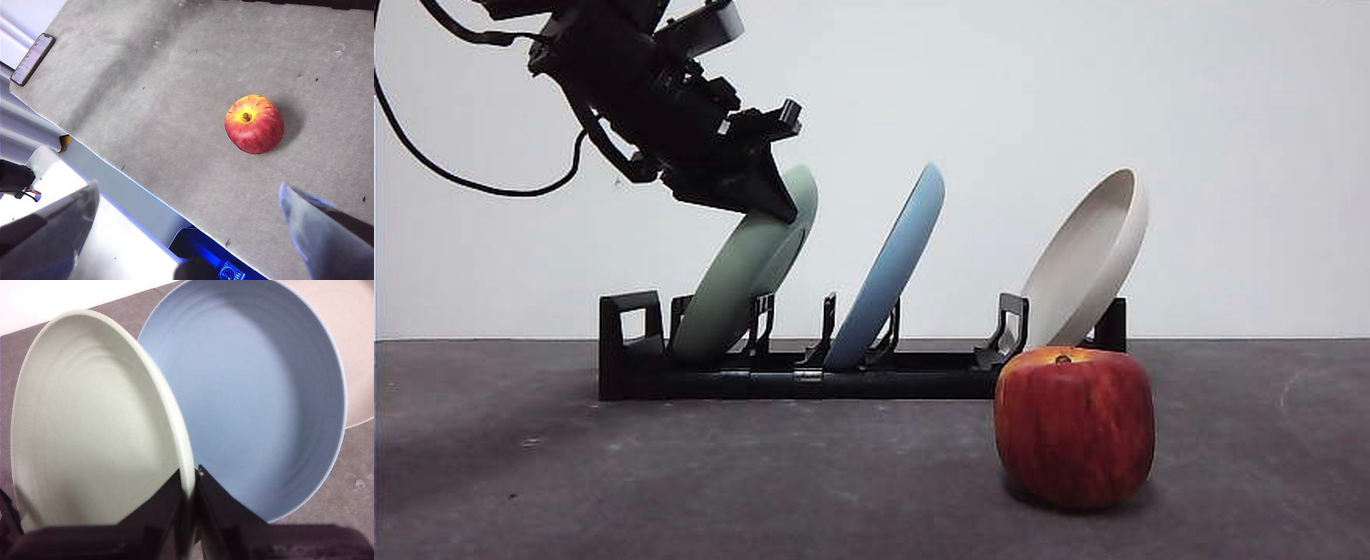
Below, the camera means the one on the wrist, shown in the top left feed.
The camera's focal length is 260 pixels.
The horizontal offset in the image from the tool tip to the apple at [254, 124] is 7.4 cm to the right.
